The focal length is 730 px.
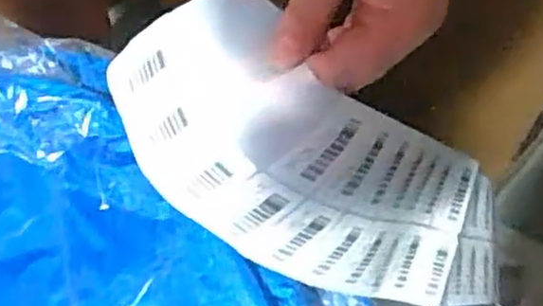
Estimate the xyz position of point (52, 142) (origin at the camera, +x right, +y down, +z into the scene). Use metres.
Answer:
(-0.137, -0.007, 0.452)

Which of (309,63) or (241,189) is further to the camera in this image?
(241,189)

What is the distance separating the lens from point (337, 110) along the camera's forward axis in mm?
316

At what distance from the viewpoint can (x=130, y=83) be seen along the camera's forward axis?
1.160 ft

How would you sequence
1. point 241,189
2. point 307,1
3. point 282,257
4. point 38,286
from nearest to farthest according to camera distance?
1. point 307,1
2. point 241,189
3. point 282,257
4. point 38,286

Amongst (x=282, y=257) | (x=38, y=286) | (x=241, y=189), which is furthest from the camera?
(x=38, y=286)

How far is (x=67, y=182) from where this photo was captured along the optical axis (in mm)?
447

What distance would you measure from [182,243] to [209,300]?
39 mm

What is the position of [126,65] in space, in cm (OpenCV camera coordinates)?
(-7.1, -4.3, 35.6)

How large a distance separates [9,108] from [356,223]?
0.742ft

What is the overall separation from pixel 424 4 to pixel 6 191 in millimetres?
285

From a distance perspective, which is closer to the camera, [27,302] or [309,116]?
[309,116]

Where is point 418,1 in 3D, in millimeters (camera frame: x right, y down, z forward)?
(58, -60, 289)

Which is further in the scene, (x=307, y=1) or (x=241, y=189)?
(x=241, y=189)

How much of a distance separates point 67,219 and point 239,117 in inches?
6.80

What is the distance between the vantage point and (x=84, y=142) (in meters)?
0.453

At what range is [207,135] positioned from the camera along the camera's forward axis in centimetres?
32.7

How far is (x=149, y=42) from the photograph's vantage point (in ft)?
1.141

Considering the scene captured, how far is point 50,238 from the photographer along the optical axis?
43.4cm

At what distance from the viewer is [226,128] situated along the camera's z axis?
1.058 ft

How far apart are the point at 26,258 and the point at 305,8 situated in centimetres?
23.9

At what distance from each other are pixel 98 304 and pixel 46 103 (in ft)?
0.431

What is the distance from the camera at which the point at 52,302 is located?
0.415 m
